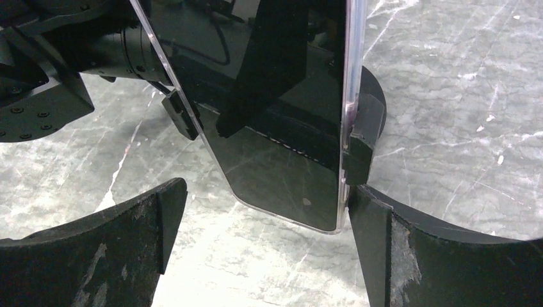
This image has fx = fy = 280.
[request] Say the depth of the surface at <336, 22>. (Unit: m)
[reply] 0.077 metres.
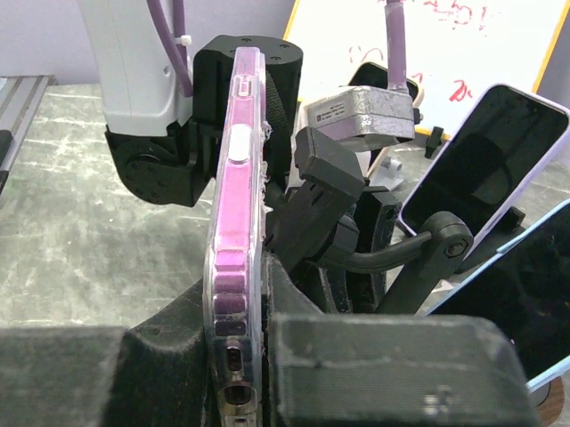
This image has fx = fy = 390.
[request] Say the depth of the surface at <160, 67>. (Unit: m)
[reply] 0.246 metres.
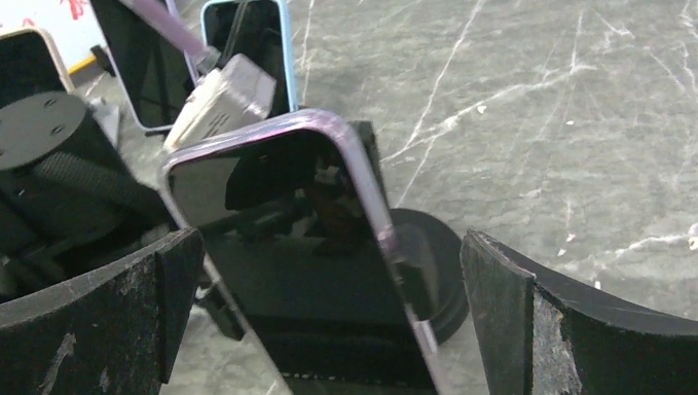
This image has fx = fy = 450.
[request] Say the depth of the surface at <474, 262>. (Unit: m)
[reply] 0.136 metres.
